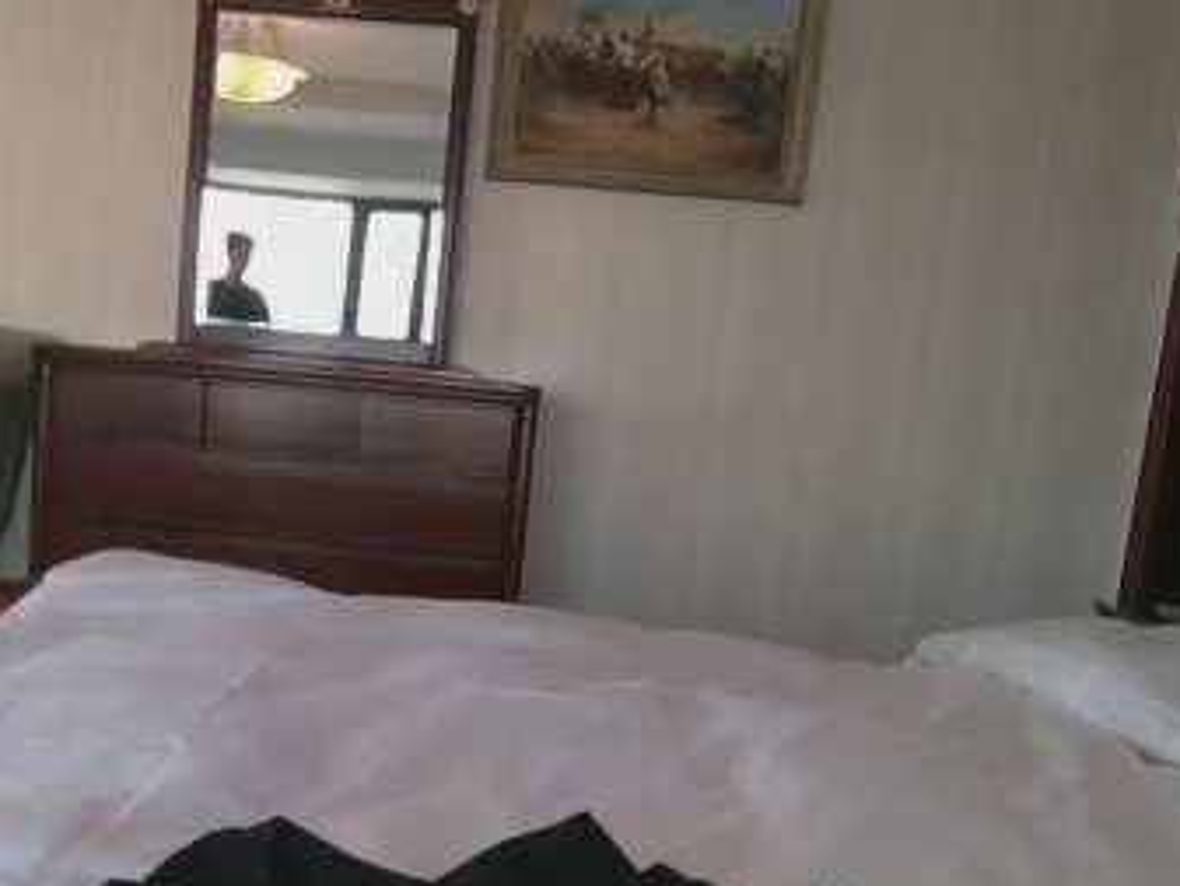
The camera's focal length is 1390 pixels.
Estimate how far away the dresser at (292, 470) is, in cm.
311.2
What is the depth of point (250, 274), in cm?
345.7
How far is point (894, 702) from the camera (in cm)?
127.3
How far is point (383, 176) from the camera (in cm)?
340.2
